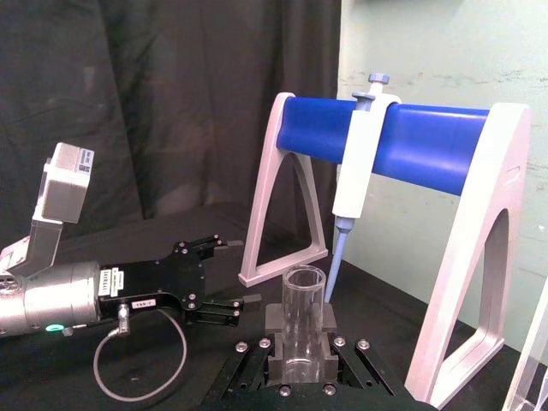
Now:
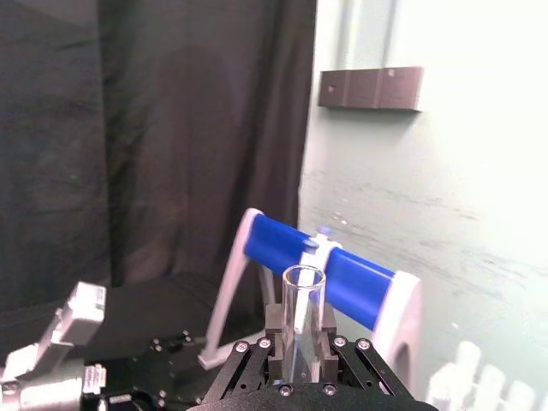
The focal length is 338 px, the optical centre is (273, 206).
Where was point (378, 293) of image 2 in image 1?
[467, 142]
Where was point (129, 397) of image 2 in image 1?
[154, 302]
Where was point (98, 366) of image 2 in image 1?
[116, 269]
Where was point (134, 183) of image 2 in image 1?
[150, 101]
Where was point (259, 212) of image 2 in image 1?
[290, 95]
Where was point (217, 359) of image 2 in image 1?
[258, 276]
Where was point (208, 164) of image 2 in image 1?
[230, 75]
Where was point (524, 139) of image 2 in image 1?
out of view
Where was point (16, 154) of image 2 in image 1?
[13, 68]
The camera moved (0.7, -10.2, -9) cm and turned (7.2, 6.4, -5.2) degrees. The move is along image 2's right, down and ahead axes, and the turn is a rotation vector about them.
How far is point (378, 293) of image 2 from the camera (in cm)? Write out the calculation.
In image 1: (467, 142)
Lens distortion: small
With the camera's turn undone = (467, 142) rotated by (-7.2, -6.4, 5.2) degrees = (420, 202)
Parallax in y = 202 − 293 = -91 px
Pixels from centre = 202 − 206 = -4 px
Depth = (focal length × move down − pixels from centre × move ahead) ÷ parallax = (338 × (-10.2) − (-4) × (-9)) ÷ (-91) = (-3447.6 − 36) ÷ (-91) = -3483.6 ÷ (-91) = 38.3 cm
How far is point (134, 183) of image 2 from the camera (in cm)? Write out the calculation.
In image 1: (150, 101)
Lens distortion: small
With the camera's turn undone = (150, 101) rotated by (-7.2, -6.4, 5.2) degrees = (119, 130)
Parallax in y = 130 − 183 = -53 px
Pixels from centre = 130 − 206 = -76 px
Depth = (focal length × move down − pixels from centre × move ahead) ÷ parallax = (338 × (-10.2) − (-76) × (-9)) ÷ (-53) = (-3447.6 − 684) ÷ (-53) = -4131.6 ÷ (-53) = 78.0 cm
